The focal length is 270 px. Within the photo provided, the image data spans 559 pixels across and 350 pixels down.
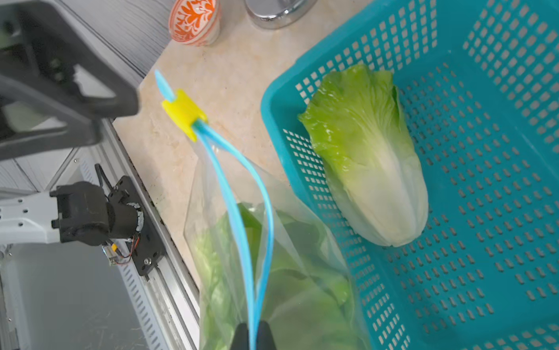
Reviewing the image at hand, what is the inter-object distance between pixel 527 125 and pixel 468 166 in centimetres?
6.2

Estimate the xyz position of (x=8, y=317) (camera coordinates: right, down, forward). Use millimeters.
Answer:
(-693, 339, 618)

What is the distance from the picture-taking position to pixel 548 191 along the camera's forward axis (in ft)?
0.94

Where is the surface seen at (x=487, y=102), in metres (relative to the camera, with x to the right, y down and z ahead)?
(0.230, -0.076, 0.320)

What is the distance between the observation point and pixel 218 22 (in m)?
0.47

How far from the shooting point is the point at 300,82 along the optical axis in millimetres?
303

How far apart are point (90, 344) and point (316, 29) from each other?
0.68 meters

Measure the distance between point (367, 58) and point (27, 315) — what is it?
881mm

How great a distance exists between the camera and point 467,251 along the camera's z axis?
0.995ft

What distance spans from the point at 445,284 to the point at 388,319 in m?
0.08

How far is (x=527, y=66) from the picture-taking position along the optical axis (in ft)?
0.91

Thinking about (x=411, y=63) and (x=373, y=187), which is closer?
(x=373, y=187)

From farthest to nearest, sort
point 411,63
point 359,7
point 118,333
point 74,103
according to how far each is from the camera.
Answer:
point 118,333 > point 359,7 > point 411,63 > point 74,103

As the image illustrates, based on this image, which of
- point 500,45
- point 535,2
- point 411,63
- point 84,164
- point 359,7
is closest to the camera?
point 535,2

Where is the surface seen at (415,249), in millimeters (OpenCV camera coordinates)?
(153, 79, 321)

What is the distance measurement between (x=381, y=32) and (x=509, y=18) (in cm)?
10.9

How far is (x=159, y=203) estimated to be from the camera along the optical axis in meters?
0.49

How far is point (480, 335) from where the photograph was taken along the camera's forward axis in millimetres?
285

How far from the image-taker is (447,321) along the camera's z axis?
0.30 metres

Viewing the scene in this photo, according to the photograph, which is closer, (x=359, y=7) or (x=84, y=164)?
(x=359, y=7)

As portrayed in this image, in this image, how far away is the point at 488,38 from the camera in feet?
0.98

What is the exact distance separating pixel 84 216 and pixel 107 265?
0.634ft

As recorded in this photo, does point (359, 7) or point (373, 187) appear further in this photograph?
point (359, 7)
